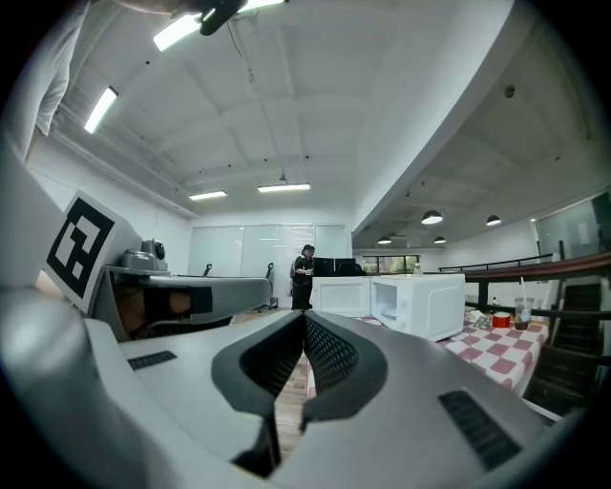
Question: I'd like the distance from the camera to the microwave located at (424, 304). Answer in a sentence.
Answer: The estimated depth of the microwave located at (424, 304) from the camera is 0.40 m.

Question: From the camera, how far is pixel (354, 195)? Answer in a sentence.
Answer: The camera is separated from pixel (354, 195) by 3.74 m.

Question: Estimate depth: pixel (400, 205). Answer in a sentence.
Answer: Along the camera's viewing axis, pixel (400, 205) is 4.01 m out.

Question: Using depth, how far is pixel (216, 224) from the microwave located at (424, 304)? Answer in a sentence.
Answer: Between pixel (216, 224) and the microwave located at (424, 304), the distance is 5.46 m.

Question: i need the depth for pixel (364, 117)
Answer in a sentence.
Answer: As far as I can tell, pixel (364, 117) is 2.09 m from the camera.

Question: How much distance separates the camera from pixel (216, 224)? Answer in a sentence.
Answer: From where the picture was taken, pixel (216, 224) is about 4.46 m away.

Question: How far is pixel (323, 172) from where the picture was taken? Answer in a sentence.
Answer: From where the picture was taken, pixel (323, 172) is about 3.66 m away.

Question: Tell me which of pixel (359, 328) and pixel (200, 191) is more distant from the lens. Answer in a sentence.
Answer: Depth comparison of pixel (359, 328) and pixel (200, 191): the farther is pixel (200, 191).

